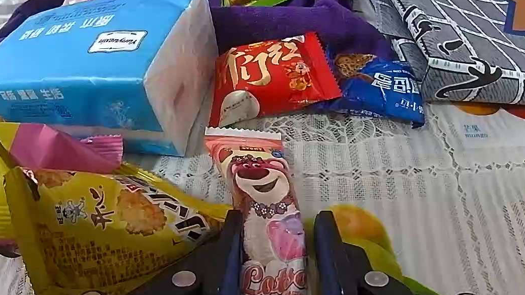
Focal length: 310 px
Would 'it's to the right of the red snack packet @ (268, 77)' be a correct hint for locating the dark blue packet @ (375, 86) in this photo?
Yes.

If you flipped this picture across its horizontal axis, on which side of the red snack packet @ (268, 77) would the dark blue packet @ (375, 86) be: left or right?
Right.

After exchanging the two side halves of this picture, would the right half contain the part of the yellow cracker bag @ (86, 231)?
Yes.

